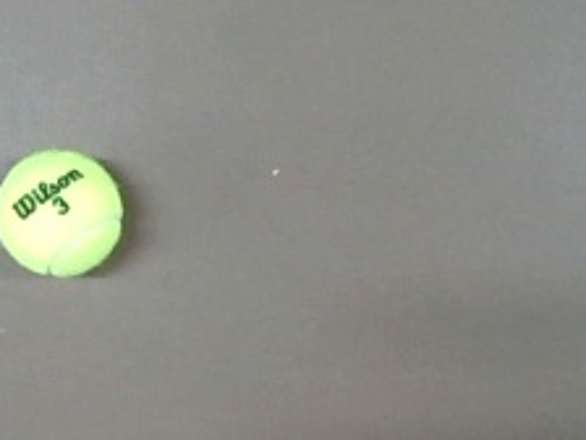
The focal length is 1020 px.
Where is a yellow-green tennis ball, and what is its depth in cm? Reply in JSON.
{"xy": [58, 210], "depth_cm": 52.4}
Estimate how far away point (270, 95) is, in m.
0.576
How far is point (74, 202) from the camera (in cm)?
52.6
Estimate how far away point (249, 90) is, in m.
0.576
